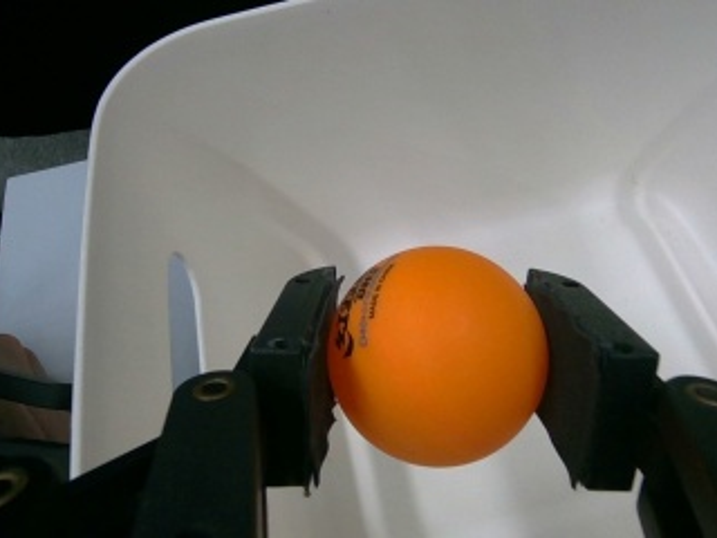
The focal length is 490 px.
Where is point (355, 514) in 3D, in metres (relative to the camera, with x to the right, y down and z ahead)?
(-0.001, 0.109, 0.216)

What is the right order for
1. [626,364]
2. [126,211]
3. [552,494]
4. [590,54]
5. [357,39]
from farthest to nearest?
[552,494] → [590,54] → [357,39] → [126,211] → [626,364]

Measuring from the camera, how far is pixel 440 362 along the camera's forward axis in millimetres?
64

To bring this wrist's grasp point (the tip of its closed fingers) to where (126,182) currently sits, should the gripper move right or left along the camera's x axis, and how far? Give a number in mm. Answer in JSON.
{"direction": "left", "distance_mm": 79}

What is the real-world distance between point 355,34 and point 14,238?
0.253 meters

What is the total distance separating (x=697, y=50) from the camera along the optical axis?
195 mm

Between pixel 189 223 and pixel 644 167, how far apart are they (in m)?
0.231

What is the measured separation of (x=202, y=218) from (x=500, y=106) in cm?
13.0

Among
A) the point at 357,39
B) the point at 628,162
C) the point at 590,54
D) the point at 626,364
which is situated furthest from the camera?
the point at 628,162

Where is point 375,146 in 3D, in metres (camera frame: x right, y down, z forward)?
(0.007, -0.052, 0.209)

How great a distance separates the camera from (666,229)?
254 mm

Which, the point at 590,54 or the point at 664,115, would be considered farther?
the point at 664,115

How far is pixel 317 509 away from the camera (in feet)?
0.675

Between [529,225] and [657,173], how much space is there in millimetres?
72

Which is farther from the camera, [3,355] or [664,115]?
[664,115]

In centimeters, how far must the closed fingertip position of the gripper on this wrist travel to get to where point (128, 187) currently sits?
8.8

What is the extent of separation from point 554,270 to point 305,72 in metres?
0.166

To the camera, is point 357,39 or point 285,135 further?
point 285,135

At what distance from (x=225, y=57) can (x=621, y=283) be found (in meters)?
0.216

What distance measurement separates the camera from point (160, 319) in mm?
139

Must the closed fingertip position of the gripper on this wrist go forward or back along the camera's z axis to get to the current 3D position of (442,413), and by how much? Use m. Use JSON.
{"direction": "back", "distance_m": 0.047}

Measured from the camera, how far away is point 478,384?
65mm

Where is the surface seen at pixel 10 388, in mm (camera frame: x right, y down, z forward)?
(-106, 37, 153)

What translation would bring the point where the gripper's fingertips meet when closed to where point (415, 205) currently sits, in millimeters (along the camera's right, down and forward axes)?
(15, -39, 137)

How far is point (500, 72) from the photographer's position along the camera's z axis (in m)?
0.190

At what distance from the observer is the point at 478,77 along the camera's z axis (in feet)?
0.623

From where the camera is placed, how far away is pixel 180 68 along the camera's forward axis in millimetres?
152
